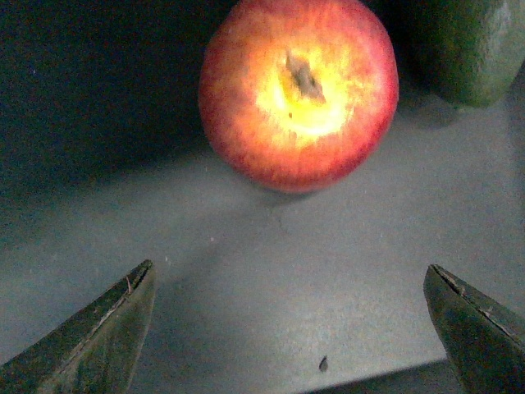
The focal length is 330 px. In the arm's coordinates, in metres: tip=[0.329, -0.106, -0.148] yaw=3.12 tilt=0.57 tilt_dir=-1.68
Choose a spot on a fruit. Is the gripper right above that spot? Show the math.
Fruit: pixel (467, 43)
Spot straight below the gripper: (267, 248)
Offset right in the picture ≈ 0.072 m
Offset up in the picture ≈ 0.088 m
Picture right, in the arm's axes = (cos(yaw), sin(yaw)) = (cos(3.12), sin(3.12)) = (-1.000, 0.022)
Picture up, in the arm's axes = (-sin(yaw), cos(yaw)) = (-0.022, -1.000)
Move = offset right × picture right + offset up × picture up = 0.072 × (-1.000, 0.022) + 0.088 × (-0.022, -1.000) = (-0.074, -0.086) m
Target = tip + move = (0.329, -0.106) + (-0.074, -0.086) = (0.255, -0.192) m
Length of the move = √((-0.074)² + (-0.086)²) = 0.113 m
Lined up (within 0.02 m)? 0.113 ≥ 0.02, so no
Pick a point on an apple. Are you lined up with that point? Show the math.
Apple: pixel (299, 82)
Spot straight below the gripper: (267, 248)
Offset right in the picture ≈ 0.002 m
Offset up in the picture ≈ 0.059 m
Picture right, in the arm's axes = (cos(yaw), sin(yaw)) = (cos(3.12), sin(3.12)) = (-1.000, 0.022)
Picture up, in the arm's axes = (-sin(yaw), cos(yaw)) = (-0.022, -1.000)
Move = offset right × picture right + offset up × picture up = 0.002 × (-1.000, 0.022) + 0.059 × (-0.022, -1.000) = (-0.003, -0.059) m
Target = tip + move = (0.329, -0.106) + (-0.003, -0.059) = (0.326, -0.165) m
Length of the move = √((-0.003)² + (-0.059)²) = 0.059 m
Lined up (within 0.02 m)? 0.059 ≥ 0.02, so no
